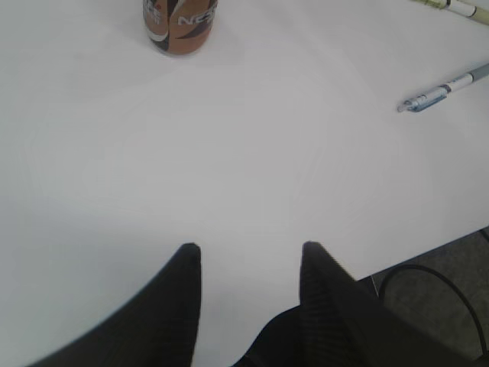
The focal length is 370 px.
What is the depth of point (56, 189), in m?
0.298
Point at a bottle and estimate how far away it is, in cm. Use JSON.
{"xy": [179, 24], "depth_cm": 28.5}
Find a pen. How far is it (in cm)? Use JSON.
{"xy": [418, 103], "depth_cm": 37.7}
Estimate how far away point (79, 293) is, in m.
0.292
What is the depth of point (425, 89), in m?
0.393
